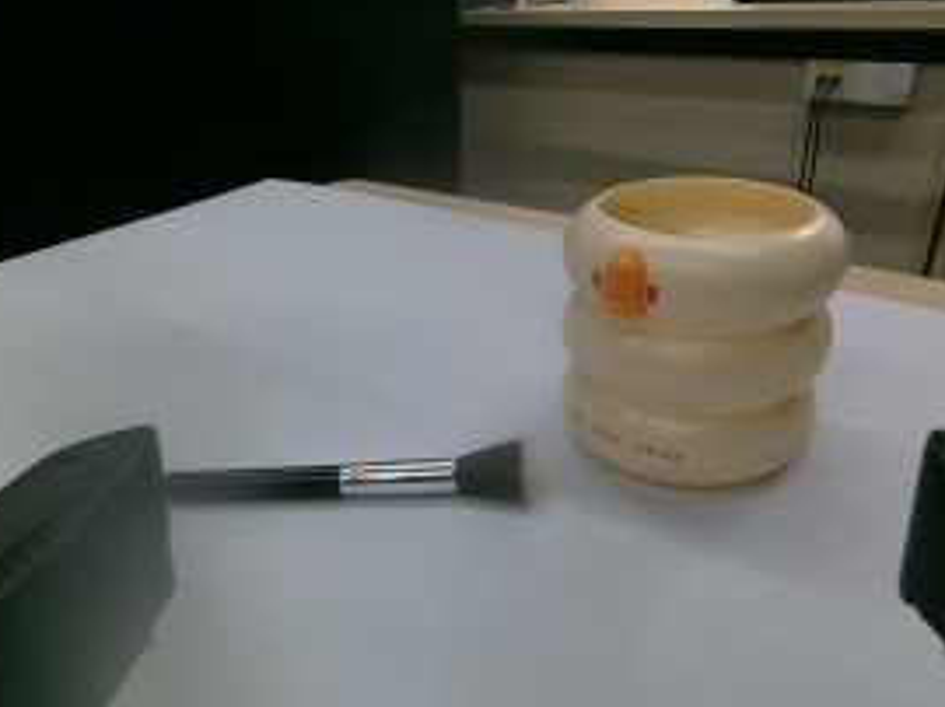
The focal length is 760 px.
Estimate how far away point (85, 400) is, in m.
0.381
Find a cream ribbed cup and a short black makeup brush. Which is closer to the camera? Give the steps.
Cream ribbed cup: pixel (705, 327), depth ≈ 25.2 cm
Short black makeup brush: pixel (351, 477), depth ≈ 29.6 cm
Compare the depths: 25.2 < 29.6
Closer: cream ribbed cup
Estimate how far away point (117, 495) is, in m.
0.072
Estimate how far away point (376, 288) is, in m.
0.489
